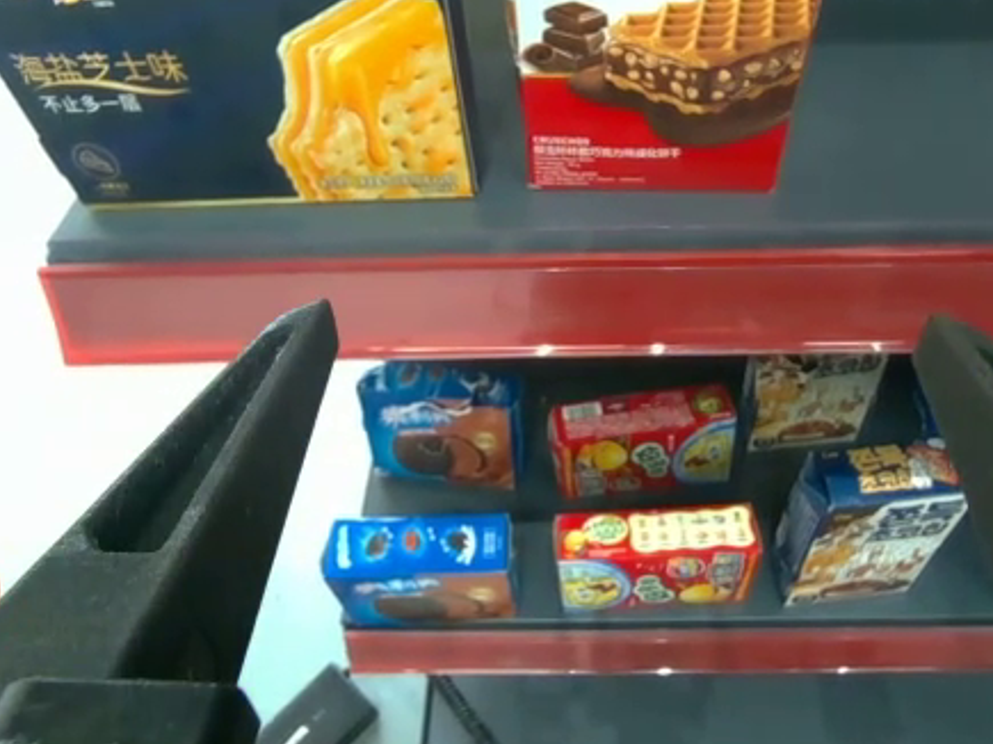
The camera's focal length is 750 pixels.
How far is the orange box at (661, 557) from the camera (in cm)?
52.5
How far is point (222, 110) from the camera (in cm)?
26.2
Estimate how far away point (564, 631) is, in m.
0.56
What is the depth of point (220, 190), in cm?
28.7
